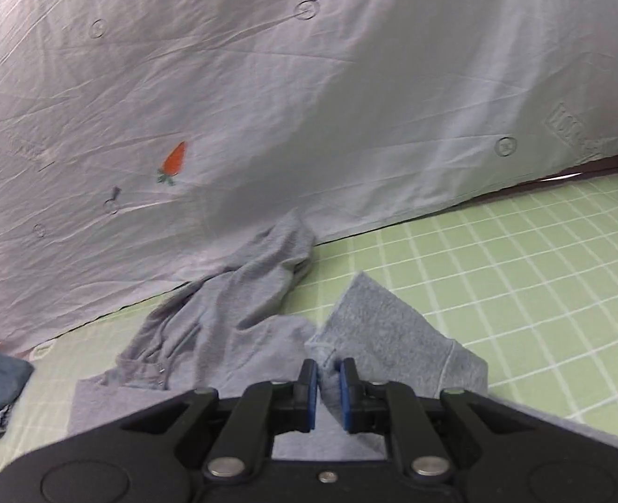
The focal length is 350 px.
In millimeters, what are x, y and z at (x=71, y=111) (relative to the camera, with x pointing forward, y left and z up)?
(420, 371, 224)

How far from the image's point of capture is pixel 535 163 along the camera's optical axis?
38.5 cm

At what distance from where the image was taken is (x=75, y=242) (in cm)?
52.8

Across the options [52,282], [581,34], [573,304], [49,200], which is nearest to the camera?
[573,304]

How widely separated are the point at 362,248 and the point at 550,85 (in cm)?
33.0

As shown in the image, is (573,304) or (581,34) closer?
(573,304)

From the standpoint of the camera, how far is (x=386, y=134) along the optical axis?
0.418m

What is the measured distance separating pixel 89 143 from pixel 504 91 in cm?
58.5

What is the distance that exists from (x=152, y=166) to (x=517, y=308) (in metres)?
0.496

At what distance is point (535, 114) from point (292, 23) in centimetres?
31.7

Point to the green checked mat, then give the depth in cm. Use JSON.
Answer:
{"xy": [558, 293], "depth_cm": 26.3}

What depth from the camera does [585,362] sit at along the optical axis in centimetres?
19.6

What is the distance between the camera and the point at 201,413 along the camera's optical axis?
0.075m

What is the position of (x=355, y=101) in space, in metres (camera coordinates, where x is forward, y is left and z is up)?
(0.396, -0.054, 0.183)

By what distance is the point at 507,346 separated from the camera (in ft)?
0.797

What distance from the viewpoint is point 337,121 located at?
16.27 inches

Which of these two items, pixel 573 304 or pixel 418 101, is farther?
pixel 418 101

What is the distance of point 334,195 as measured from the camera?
1.543 ft
